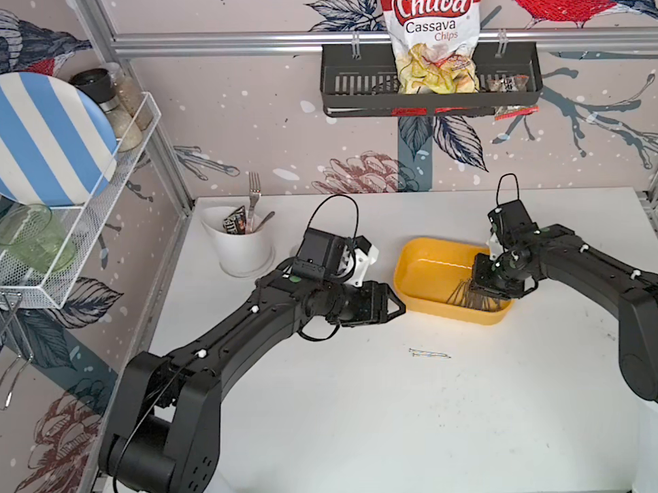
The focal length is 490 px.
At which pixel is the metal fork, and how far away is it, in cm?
(252, 179), 107.3 cm
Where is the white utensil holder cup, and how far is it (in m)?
(241, 253), 1.019 m
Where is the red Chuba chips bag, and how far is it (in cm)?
(436, 42), 85.2 cm
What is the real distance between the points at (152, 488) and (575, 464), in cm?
67.9
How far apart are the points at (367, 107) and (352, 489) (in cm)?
67.0
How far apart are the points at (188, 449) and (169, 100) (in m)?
0.850
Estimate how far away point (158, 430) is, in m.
0.479
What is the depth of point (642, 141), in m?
1.199
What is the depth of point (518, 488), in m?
0.815
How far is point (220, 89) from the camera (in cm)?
106.3
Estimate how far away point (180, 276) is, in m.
1.107
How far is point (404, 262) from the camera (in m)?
1.058
